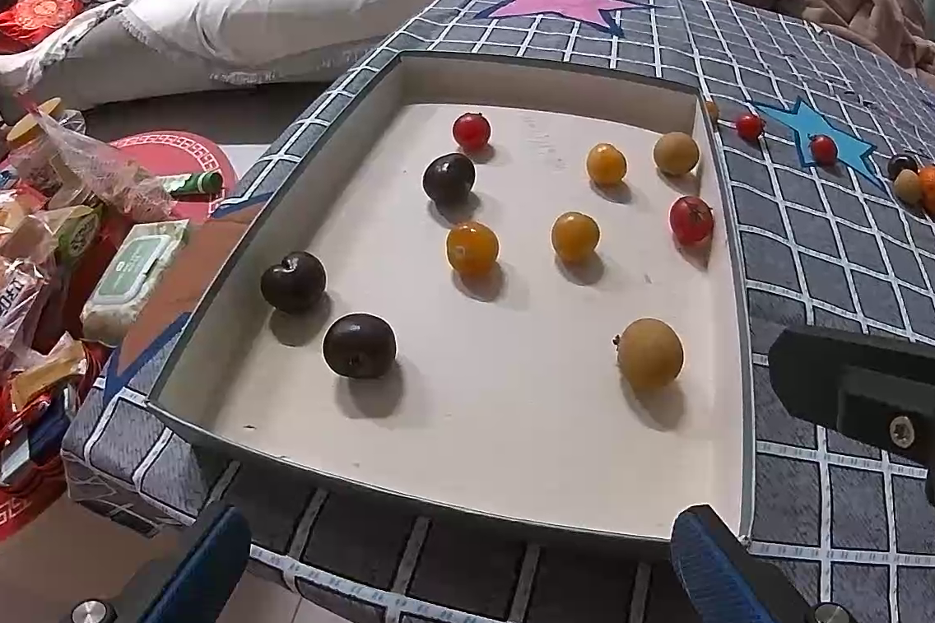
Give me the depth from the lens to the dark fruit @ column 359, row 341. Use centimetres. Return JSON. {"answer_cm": 18.5}
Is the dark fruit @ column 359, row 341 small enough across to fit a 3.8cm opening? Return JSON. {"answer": true}
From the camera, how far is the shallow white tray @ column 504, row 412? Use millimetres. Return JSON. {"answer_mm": 189}
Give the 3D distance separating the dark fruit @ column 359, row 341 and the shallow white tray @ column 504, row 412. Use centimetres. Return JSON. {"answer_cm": 6.0}
